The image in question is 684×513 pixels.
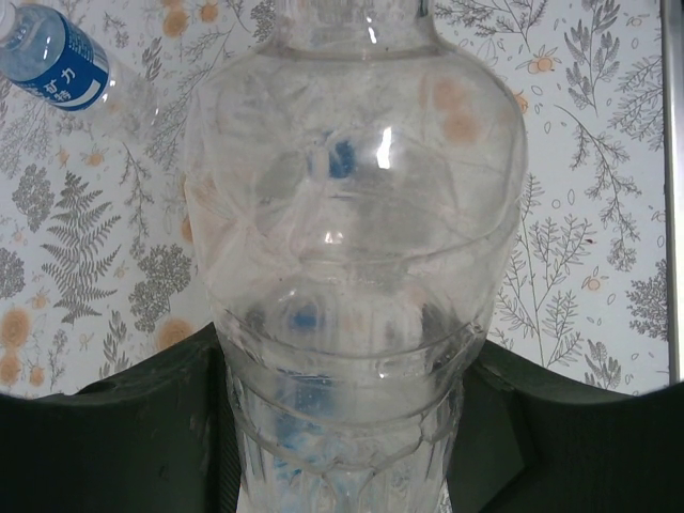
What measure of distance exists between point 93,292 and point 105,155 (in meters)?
0.140

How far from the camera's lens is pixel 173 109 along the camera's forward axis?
409 millimetres

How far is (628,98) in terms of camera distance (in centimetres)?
30.1

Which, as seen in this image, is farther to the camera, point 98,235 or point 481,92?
point 98,235

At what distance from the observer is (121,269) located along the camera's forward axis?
401 millimetres

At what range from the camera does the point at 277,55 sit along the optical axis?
14.56 inches

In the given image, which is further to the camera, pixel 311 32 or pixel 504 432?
pixel 311 32

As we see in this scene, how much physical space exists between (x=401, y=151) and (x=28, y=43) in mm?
282

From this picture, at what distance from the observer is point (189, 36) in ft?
1.363

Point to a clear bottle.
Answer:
(354,192)

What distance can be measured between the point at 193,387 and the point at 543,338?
279 millimetres

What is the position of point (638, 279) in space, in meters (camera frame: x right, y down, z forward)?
(0.207, 0.015, 0.285)

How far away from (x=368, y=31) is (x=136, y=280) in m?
0.310

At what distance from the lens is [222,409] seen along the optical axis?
10.0 cm

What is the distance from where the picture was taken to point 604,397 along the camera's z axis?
0.071 m

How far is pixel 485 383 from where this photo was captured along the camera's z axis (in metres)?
0.078

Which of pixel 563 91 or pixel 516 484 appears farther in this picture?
pixel 563 91

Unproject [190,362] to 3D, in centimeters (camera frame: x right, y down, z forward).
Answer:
(-3.2, 2.3, 9.0)
